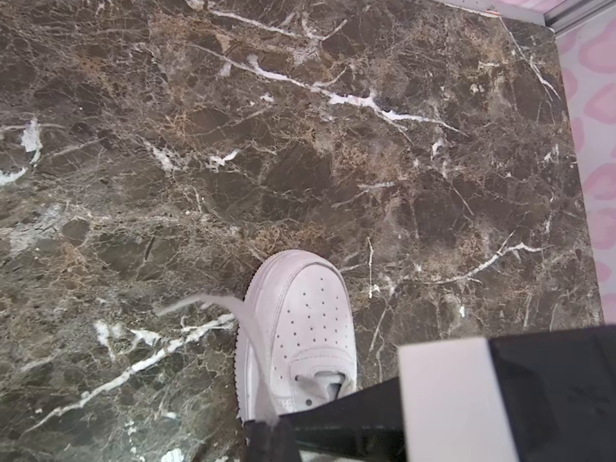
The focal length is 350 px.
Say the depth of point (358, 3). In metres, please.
0.384 m
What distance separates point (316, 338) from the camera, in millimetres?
242 mm
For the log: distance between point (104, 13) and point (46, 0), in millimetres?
38 mm
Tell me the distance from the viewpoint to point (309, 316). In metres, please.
0.246 m
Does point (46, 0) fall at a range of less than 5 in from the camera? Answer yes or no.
No
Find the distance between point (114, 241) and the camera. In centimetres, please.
23.7 cm
